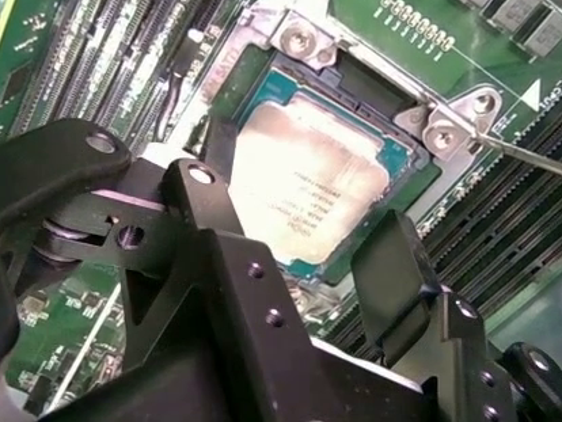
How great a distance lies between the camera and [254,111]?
0.14m

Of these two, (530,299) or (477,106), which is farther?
(530,299)

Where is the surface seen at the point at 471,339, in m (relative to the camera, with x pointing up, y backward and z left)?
(-0.026, -0.109, -0.039)

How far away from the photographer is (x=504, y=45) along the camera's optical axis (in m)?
0.14

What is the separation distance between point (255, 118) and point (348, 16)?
0.03 metres

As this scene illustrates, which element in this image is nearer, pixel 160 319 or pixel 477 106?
pixel 160 319

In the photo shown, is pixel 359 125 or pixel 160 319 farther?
pixel 359 125

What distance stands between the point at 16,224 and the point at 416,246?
0.321 feet

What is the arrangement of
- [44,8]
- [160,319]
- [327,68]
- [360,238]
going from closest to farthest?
[160,319]
[44,8]
[327,68]
[360,238]

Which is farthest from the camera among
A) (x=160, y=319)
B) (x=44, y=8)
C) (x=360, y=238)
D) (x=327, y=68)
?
(x=360, y=238)

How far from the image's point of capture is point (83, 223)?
102 millimetres

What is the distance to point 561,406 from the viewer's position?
4.26 inches

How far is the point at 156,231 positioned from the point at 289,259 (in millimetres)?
65

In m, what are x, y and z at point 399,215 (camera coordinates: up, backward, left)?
(-0.001, -0.150, -0.033)

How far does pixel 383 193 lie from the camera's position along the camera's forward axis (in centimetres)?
15.6

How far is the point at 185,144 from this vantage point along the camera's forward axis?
0.500ft

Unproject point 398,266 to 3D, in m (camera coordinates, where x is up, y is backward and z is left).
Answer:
(-0.014, -0.139, -0.030)

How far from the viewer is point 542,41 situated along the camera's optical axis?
13.2cm

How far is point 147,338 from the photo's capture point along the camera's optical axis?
3.90 inches

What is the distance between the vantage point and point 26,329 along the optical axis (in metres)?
0.20

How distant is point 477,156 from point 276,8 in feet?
0.23

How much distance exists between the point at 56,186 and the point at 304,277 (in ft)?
0.33

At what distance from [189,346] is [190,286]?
0.01 metres
